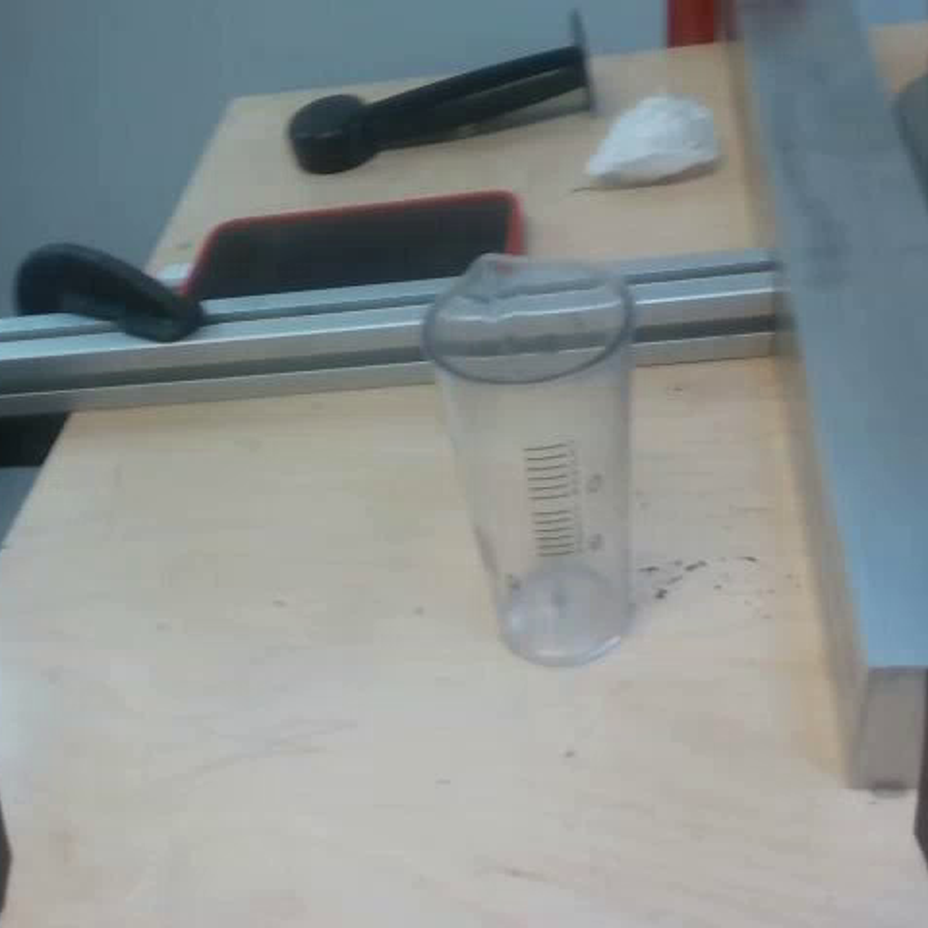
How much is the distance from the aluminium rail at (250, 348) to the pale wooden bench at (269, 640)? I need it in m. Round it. 0.13
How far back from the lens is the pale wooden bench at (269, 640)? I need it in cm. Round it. 37
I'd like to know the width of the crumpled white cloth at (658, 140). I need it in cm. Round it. 4
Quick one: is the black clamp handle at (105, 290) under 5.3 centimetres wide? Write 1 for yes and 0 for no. 1
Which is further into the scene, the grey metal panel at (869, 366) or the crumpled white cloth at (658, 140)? crumpled white cloth
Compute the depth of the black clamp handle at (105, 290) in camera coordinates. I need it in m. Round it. 0.46
